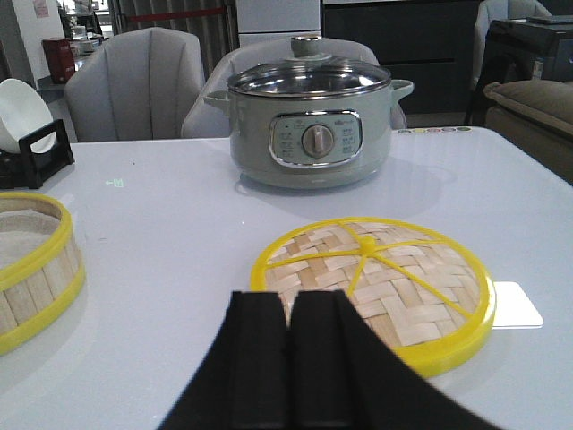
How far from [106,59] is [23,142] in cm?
92.2

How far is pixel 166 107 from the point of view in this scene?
146.6 cm

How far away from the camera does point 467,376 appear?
1.061 feet

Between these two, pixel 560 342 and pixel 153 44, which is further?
pixel 153 44

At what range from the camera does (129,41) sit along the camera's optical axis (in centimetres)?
147.0

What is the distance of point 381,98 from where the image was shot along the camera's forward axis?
1.925ft

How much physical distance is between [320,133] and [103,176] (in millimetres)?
376

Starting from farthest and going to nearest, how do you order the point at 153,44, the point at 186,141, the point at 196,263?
the point at 153,44
the point at 186,141
the point at 196,263

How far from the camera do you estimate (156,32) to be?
57.43 inches

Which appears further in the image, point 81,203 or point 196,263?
point 81,203

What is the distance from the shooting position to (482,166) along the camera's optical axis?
26.92 inches

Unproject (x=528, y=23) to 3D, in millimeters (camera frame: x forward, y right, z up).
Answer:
(1792, 988, 728)

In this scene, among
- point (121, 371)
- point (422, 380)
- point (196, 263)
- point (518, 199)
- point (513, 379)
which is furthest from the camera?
point (518, 199)

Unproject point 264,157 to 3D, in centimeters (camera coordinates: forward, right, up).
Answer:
(58.8, -2.6, 6.3)

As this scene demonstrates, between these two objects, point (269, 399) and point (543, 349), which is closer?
point (269, 399)

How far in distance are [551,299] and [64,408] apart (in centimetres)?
40.5

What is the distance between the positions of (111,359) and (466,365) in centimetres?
27.5

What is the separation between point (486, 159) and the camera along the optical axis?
0.706m

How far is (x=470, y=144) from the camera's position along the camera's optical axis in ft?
2.543

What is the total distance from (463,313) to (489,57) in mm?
2069

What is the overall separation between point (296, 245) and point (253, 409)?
373 millimetres

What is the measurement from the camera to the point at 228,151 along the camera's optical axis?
799 millimetres

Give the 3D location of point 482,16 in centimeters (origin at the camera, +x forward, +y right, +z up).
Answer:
(251.8, 112.3, 106.3)
